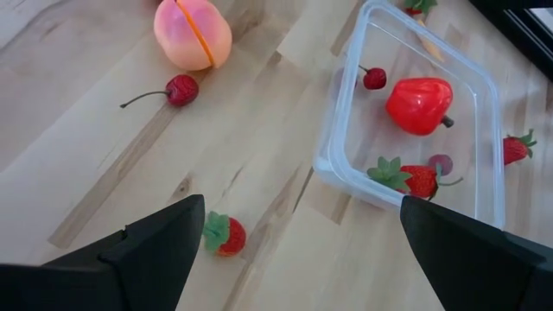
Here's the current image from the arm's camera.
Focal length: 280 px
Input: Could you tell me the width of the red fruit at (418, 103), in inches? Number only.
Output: 2.1
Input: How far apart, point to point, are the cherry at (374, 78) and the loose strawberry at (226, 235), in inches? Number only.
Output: 8.2
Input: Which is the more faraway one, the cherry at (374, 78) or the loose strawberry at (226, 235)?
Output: cherry
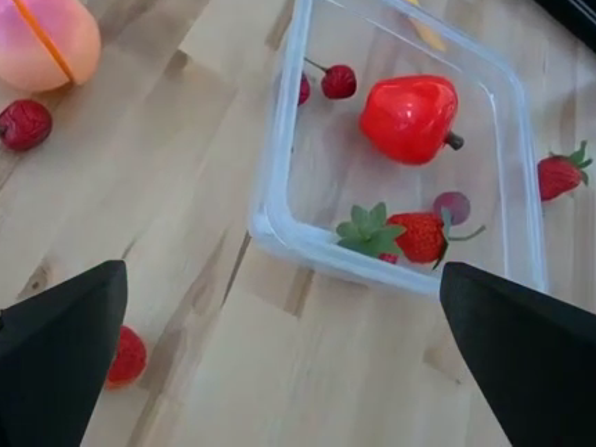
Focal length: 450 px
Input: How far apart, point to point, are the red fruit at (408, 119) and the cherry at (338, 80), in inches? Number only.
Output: 2.0
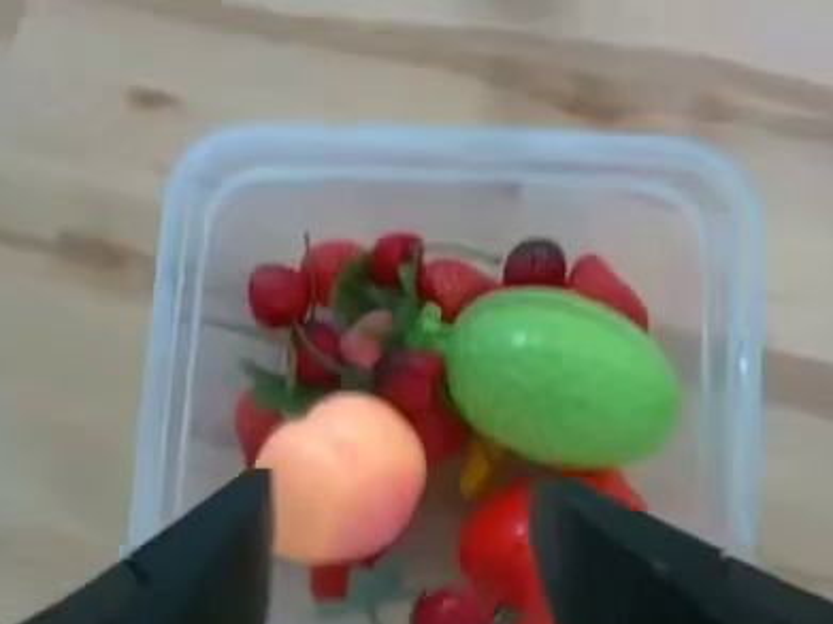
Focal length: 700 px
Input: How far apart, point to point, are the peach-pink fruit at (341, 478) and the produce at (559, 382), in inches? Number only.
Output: 2.7
